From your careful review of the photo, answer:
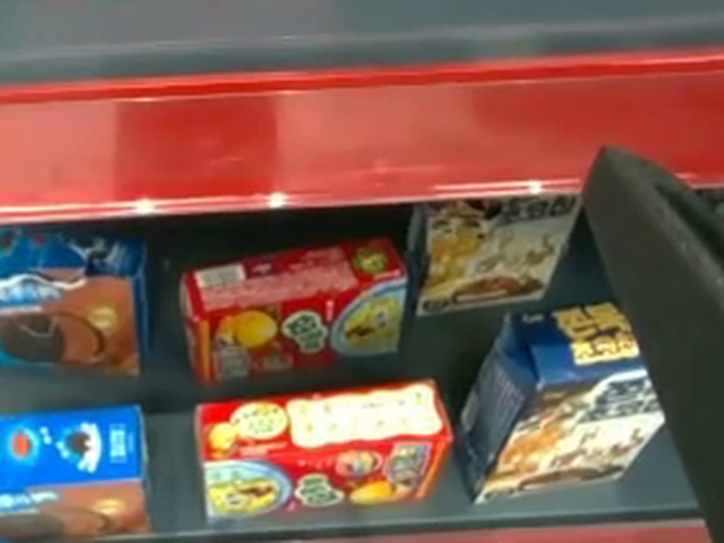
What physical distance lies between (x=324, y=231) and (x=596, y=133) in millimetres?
338

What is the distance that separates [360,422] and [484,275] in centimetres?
17.3

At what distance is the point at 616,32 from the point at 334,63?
7.9 cm

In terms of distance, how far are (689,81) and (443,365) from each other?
36.4 centimetres

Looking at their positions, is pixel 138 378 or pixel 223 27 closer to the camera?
pixel 223 27

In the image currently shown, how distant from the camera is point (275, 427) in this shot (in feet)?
1.54

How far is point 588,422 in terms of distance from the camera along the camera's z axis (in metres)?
0.50

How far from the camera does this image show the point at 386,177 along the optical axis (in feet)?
0.79

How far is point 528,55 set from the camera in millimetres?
244

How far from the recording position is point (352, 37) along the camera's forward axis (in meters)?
0.23

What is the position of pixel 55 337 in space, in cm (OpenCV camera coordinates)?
(-19.8, 4.4, 52.4)

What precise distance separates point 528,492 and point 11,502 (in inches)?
12.26

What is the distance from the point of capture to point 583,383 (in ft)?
1.51

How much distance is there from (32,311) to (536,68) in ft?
1.23

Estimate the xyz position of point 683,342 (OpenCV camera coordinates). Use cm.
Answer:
(3.8, 0.8, 11.2)

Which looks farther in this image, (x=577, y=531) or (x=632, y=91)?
(x=577, y=531)

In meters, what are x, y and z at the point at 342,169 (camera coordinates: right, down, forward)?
(-0.006, -0.028, 0.237)

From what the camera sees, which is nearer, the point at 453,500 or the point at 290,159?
the point at 290,159

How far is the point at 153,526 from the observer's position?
494 millimetres

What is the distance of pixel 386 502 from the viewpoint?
0.53 meters

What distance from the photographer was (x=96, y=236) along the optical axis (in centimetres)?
50.2
